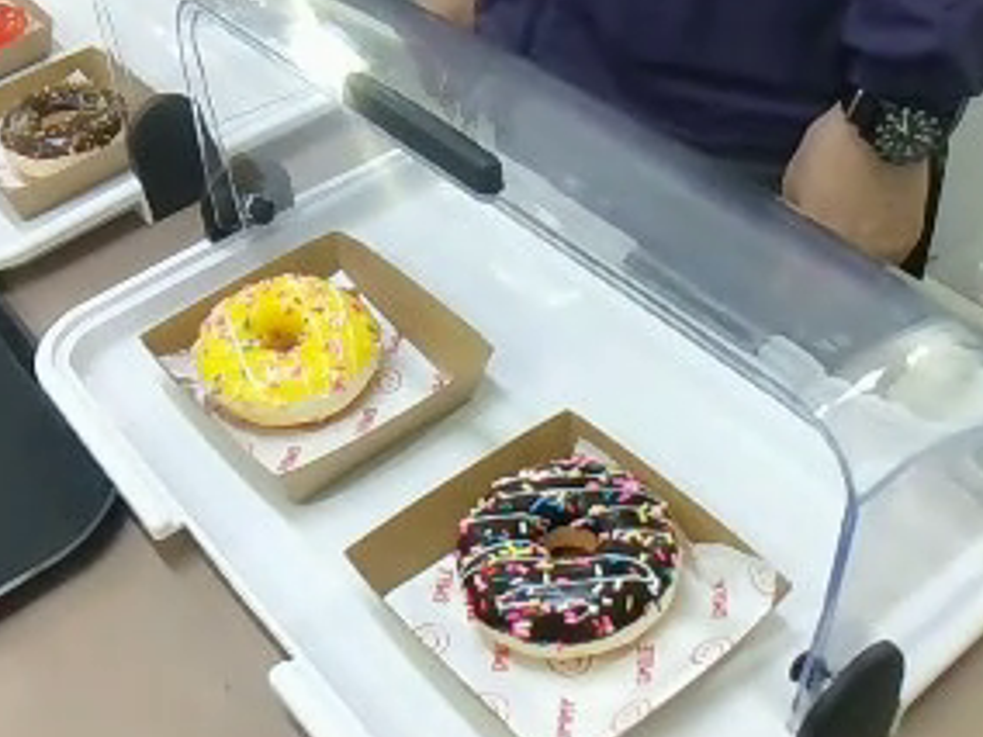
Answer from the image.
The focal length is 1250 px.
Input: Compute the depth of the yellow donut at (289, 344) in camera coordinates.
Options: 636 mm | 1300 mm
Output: 636 mm
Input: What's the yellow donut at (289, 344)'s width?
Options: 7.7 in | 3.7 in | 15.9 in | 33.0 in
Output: 3.7 in
